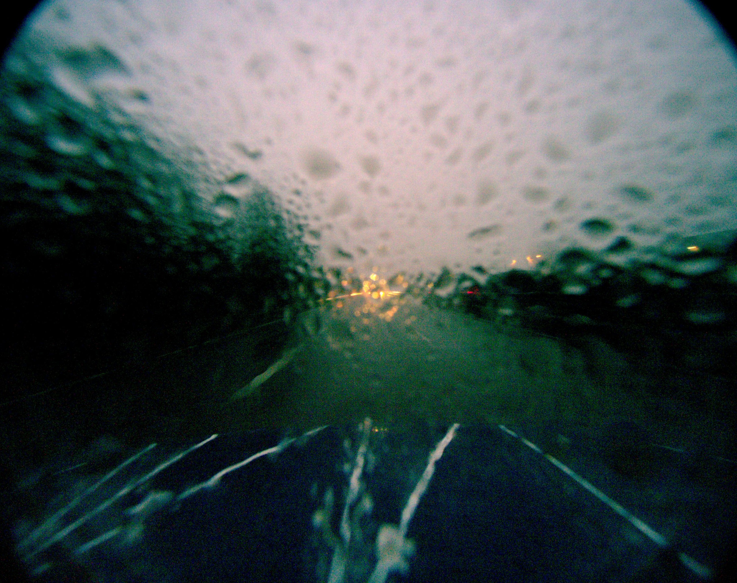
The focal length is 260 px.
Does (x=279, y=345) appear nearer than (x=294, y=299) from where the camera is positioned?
Yes

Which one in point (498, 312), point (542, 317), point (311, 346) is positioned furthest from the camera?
point (498, 312)

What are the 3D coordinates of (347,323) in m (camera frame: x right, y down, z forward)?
(-1.21, 1.54, 13.68)

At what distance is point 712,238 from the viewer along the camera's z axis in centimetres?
5293

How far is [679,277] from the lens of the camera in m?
17.4

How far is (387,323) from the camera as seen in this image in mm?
13121

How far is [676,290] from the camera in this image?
1735 centimetres

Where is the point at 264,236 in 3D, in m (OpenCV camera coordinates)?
(-9.40, -5.13, 23.05)

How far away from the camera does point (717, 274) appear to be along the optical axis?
17138mm

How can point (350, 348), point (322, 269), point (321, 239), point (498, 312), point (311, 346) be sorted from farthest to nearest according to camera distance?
point (322, 269) → point (321, 239) → point (498, 312) → point (311, 346) → point (350, 348)

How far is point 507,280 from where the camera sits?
41.7m

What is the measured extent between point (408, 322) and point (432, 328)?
2392mm

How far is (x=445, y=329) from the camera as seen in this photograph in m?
10.5

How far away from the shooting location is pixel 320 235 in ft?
118

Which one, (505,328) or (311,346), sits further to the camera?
(505,328)

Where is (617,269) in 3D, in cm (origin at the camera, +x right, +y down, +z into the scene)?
(2334, -233, 2444)

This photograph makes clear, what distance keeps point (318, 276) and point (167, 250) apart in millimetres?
37341

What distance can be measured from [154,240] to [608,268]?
36.2 m

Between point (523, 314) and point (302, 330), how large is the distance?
9.97 metres

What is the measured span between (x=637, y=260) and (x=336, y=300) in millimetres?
39158

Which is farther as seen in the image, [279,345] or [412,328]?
[412,328]

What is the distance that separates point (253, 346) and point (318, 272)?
44.8 m

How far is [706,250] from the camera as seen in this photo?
5378 centimetres
